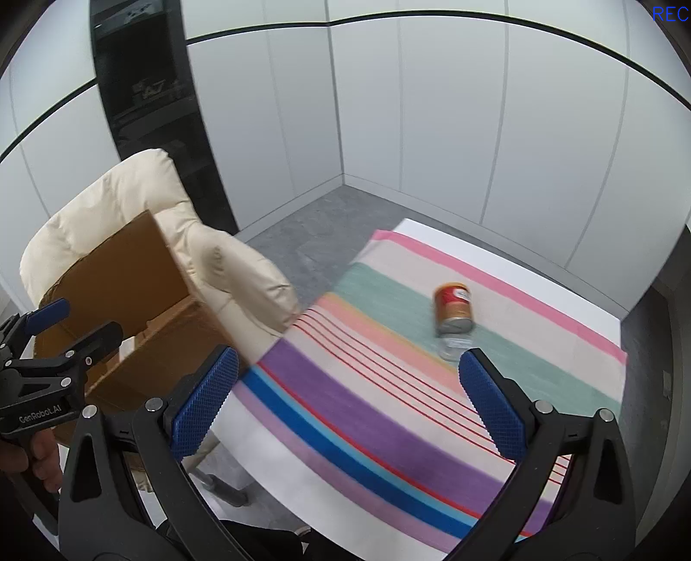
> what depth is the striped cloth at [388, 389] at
about 12.5 in
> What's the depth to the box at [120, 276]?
about 13.9 in
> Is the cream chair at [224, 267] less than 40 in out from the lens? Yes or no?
yes
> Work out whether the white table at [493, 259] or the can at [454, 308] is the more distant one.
the white table
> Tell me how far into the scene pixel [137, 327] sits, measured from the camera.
about 16.6 in
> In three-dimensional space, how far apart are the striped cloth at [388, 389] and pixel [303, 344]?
about 5.3 in
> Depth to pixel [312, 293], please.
about 41.6 in
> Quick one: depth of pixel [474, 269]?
about 17.7 in
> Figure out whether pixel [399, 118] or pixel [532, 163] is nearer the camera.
pixel [532, 163]
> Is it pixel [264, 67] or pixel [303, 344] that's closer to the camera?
pixel [303, 344]
